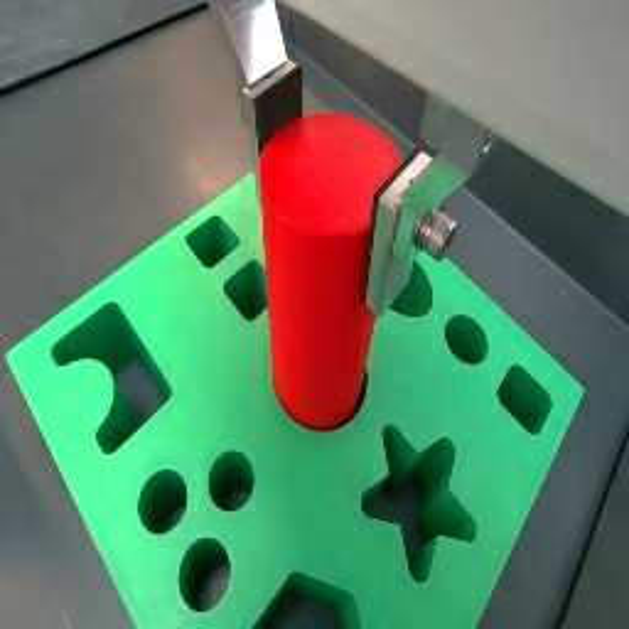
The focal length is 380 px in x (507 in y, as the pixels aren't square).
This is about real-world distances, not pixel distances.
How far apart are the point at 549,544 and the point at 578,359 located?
0.378 ft

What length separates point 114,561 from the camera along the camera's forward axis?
16.0 centimetres

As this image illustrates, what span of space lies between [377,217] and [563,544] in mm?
216

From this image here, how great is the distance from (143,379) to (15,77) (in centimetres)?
28.8

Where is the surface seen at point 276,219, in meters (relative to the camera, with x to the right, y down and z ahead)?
(-0.010, -0.023, 0.123)

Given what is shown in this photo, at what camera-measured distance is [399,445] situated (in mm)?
203

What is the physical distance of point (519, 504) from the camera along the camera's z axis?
0.609ft

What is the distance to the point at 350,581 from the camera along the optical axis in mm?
165

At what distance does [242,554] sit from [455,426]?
0.384 feet

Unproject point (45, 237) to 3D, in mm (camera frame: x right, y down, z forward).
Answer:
(-201, -45, 292)

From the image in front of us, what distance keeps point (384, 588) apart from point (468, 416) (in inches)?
3.20

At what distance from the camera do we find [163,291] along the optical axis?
0.728ft

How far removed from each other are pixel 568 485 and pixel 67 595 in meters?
0.297

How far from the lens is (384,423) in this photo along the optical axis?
19.8 centimetres

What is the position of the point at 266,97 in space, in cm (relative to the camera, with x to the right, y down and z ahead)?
(-1.4, -5.7, 13.3)

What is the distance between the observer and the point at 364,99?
0.406 metres

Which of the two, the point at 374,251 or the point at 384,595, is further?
the point at 384,595

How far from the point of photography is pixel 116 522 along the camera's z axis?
16.7 centimetres

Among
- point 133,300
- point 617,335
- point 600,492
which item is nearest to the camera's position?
point 133,300

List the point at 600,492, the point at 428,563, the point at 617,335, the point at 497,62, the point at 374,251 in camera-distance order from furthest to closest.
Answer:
the point at 617,335 → the point at 600,492 → the point at 428,563 → the point at 374,251 → the point at 497,62

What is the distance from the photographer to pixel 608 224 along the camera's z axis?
0.288 meters

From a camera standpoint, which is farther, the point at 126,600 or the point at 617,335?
the point at 617,335
